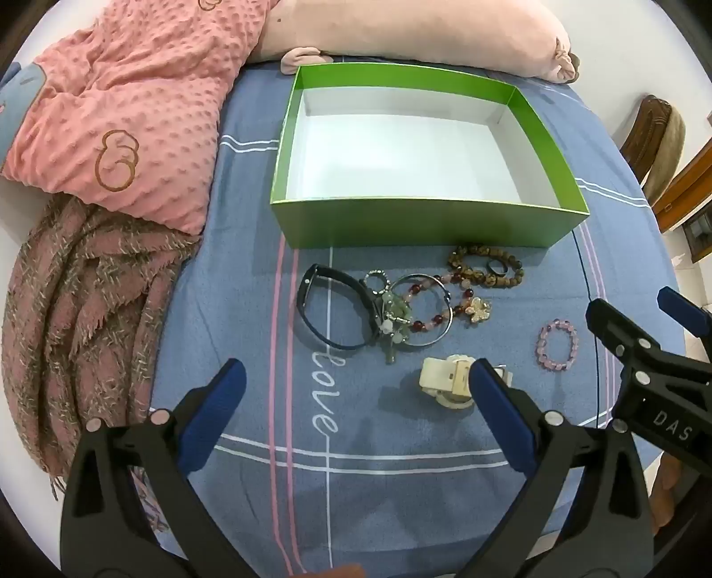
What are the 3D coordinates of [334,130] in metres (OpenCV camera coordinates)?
(-0.024, -0.182, 0.286)

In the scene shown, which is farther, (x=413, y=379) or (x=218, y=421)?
(x=413, y=379)

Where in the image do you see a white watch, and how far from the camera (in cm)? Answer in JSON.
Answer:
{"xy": [445, 383], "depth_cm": 15.3}

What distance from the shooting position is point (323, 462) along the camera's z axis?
18.2 centimetres

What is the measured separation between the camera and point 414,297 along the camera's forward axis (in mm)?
227

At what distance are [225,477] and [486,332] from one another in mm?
260

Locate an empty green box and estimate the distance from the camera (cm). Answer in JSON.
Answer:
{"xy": [427, 222], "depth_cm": 20.2}

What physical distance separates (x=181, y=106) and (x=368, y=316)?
0.30 meters

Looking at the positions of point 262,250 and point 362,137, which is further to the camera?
point 362,137

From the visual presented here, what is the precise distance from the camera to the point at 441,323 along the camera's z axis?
0.22 metres

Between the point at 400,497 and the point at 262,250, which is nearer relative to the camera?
the point at 400,497

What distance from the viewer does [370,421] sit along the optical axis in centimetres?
19.4

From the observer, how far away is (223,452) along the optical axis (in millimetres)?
180

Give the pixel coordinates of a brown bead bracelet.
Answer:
(467,267)

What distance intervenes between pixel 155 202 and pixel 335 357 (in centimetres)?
20.6

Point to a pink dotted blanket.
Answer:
(125,134)

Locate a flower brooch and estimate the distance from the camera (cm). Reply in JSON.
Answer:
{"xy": [479, 310], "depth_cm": 21.0}

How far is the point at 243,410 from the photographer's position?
0.634 feet

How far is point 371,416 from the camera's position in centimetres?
19.5

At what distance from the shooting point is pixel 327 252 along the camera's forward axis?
0.782 ft

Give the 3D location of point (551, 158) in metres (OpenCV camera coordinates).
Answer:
(0.211, -0.136, 0.217)

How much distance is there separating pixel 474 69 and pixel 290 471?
654 millimetres

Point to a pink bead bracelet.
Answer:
(540,345)
